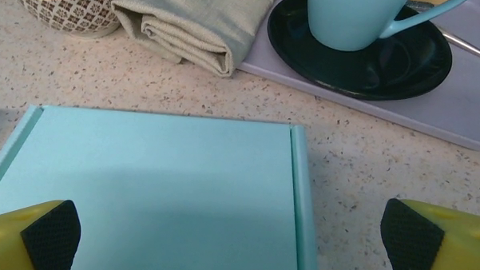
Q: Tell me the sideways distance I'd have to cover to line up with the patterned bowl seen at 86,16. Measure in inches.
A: 4.4 in left or so.
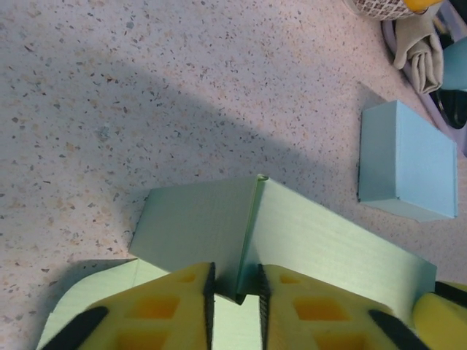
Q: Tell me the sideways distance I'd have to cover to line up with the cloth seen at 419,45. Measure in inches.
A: 8.1 in right or so.
